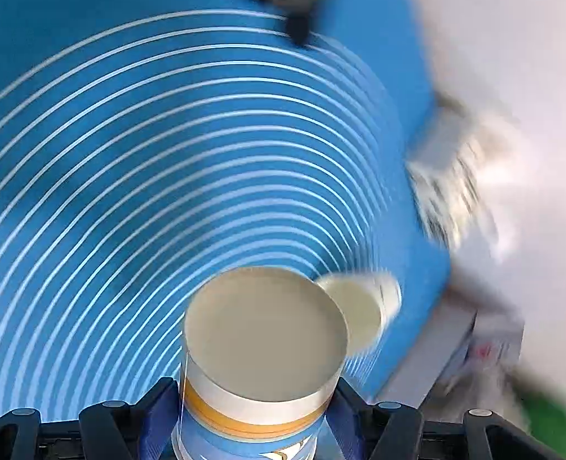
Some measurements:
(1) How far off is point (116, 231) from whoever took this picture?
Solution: 0.178 metres.
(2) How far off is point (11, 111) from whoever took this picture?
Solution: 0.125 metres.
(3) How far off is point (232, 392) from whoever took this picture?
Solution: 0.097 metres.
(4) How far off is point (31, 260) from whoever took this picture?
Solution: 0.149 metres.
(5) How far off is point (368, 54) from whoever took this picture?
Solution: 0.271 metres.
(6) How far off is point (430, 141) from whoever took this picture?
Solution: 0.385 metres.
